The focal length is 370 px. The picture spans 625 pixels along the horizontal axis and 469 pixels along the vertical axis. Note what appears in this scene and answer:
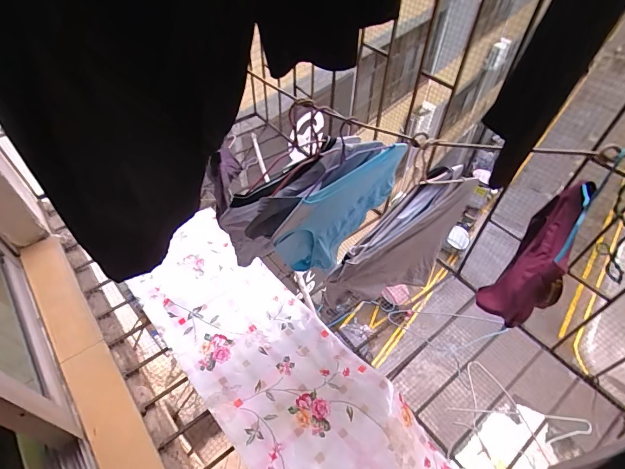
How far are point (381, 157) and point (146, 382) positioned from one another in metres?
0.83

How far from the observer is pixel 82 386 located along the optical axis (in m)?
0.96

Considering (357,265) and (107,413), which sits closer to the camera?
(357,265)

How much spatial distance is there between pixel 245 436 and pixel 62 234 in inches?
35.80

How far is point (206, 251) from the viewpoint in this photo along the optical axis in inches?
47.70

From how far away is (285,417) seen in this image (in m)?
0.89

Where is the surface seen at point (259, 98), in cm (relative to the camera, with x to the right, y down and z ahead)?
(-21.0, -53.6, 146.0)

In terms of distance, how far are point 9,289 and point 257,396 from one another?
78.3 cm

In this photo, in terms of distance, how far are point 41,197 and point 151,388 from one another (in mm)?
864

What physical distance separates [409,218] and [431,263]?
0.15 metres

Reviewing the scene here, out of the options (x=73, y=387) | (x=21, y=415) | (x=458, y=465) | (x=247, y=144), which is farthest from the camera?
(x=247, y=144)

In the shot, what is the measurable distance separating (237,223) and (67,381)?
0.64 meters

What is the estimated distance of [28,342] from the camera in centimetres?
100.4

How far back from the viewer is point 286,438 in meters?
0.86

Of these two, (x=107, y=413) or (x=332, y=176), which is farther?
(x=107, y=413)

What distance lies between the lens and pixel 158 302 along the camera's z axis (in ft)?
3.61

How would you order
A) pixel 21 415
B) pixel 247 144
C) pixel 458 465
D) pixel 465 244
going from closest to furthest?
1. pixel 21 415
2. pixel 458 465
3. pixel 465 244
4. pixel 247 144

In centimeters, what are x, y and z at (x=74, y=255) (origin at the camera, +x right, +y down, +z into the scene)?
(-77.8, 6.8, 121.1)

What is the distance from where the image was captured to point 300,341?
1.03 meters

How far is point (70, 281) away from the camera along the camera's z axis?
3.759 feet

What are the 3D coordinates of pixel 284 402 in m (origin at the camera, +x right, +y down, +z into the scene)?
(-0.069, 0.420, 0.921)

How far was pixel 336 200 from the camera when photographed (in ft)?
2.62

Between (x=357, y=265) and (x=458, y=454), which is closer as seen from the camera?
(x=357, y=265)
